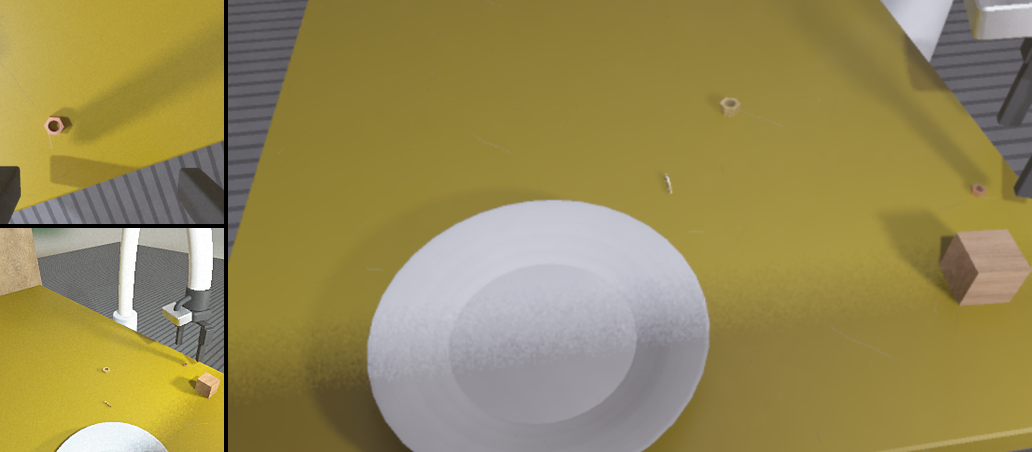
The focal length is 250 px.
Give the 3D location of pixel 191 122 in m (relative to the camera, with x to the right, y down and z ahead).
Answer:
(0.044, 0.006, 0.146)

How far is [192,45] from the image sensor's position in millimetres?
138

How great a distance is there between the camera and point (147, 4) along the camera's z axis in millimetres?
132

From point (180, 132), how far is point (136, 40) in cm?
5.7

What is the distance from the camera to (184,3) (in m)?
0.13

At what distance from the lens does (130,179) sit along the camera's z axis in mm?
967

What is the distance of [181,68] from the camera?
5.49 inches

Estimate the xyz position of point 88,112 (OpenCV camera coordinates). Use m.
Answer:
(-0.013, 0.000, 0.140)

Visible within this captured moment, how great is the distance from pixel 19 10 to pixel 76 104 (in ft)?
0.19

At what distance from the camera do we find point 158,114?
143 mm

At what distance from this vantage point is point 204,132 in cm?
14.7

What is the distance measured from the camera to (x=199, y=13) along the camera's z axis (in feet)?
0.44

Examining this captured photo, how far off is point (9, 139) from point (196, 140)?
10.8 centimetres

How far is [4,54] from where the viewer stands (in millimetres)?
131

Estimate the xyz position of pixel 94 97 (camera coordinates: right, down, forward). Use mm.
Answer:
(-10, -8, 139)
